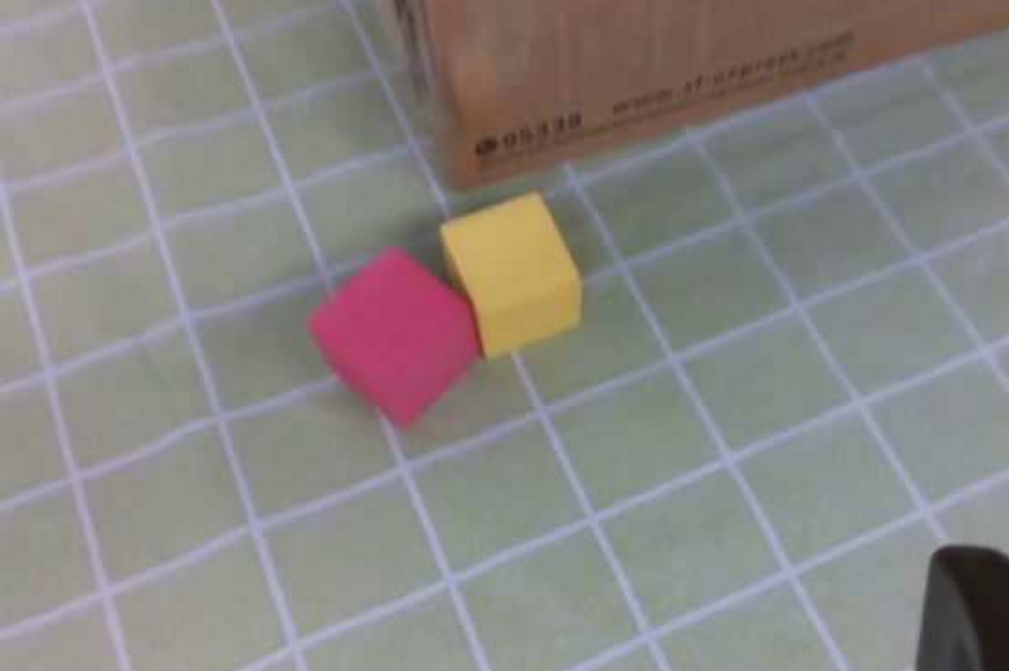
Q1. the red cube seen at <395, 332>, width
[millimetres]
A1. 48 mm

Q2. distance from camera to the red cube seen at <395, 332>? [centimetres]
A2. 34.3 cm

